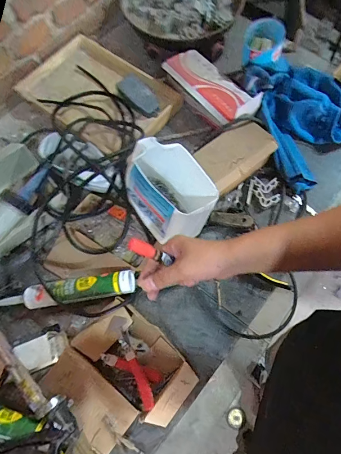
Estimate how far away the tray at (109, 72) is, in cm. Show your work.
Edges: (41, 63), (156, 134)
Real size ≈ 35.7 cm
Apparent size = √((156 - 41)² + (134 - 63)²) = 135 px
Focal length ≈ 320 px
Distance = focal length · real size / apparent size = 320 · 35.7 / 135 = 84.6 cm
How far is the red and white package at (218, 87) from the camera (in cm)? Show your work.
Edges: (166, 60), (252, 115)
Real size ≈ 26.1 cm
Apparent size = √((252 - 166)² + (115 - 60)²) = 102 px
Distance = focal length · real size / apparent size = 320 · 26.1 / 102 = 81.9 cm
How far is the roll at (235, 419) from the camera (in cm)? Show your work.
Edges: (236, 406), (236, 429)
Real size ≈ 9.2 cm
Apparent size = 429 - 406 = 23 px
Distance = focal length · real size / apparent size = 320 · 9.2 / 23 = 128.0 cm
